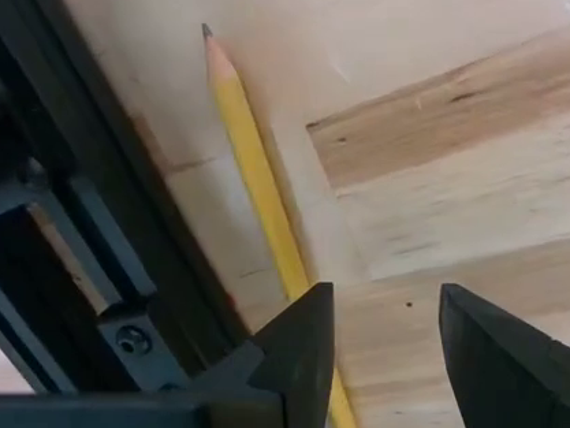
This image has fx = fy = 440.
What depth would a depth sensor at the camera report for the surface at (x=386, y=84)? 98 mm.
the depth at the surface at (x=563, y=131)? 88 mm.
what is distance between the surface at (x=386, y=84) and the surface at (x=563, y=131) 40 mm.
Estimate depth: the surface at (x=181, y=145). 125 mm.
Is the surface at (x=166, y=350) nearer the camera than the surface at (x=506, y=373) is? No.
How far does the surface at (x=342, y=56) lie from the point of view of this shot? 99 mm.
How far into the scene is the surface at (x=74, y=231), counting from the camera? 120 mm.
